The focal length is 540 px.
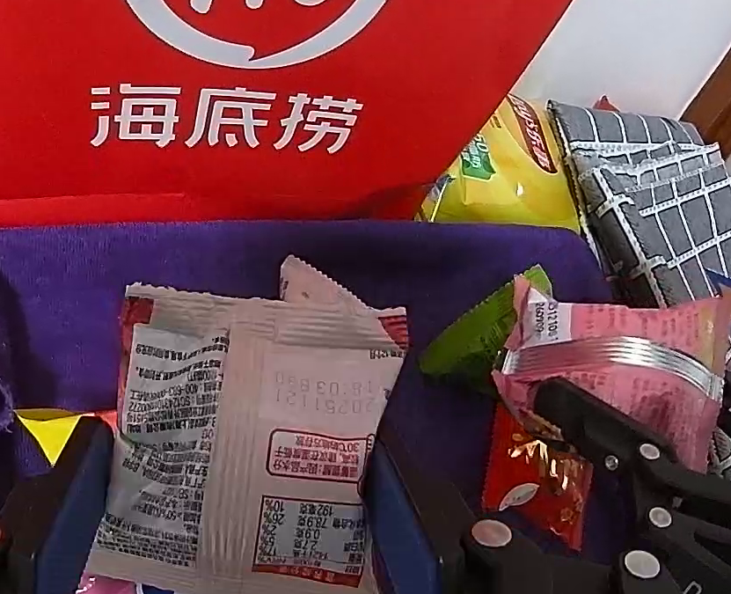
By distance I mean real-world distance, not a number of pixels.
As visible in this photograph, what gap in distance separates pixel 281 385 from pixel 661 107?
57.5 cm

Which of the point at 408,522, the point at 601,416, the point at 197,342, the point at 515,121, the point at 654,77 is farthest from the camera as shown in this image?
the point at 654,77

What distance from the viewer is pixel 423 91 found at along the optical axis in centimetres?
19.0

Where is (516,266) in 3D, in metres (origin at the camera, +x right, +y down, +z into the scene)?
(0.086, -0.017, 0.298)

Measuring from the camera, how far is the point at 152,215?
0.651ft

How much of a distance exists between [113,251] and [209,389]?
0.12 m

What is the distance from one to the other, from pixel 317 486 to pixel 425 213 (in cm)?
19.3

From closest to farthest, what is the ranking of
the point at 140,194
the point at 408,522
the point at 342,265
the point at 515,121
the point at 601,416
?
the point at 408,522 → the point at 601,416 → the point at 140,194 → the point at 342,265 → the point at 515,121

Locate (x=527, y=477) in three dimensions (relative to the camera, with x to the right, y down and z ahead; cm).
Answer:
(7.5, 7.8, 22.6)

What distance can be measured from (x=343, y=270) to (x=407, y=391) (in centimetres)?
6.3

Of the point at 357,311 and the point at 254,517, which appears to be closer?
the point at 254,517

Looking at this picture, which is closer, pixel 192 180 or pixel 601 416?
pixel 601 416

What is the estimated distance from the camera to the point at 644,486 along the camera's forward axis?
0.440ft

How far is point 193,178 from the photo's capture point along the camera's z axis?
0.19 m

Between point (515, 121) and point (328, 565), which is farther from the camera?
point (515, 121)

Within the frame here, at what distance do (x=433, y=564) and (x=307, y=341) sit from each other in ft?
0.19

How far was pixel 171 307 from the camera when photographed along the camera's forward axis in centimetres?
11.2

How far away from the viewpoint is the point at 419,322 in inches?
10.50

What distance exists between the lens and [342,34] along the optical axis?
15.7cm

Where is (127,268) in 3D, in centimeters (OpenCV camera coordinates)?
(-9.5, -1.1, 20.1)

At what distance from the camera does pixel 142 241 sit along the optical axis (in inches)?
7.78

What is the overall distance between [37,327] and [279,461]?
141mm

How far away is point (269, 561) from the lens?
4.06 inches
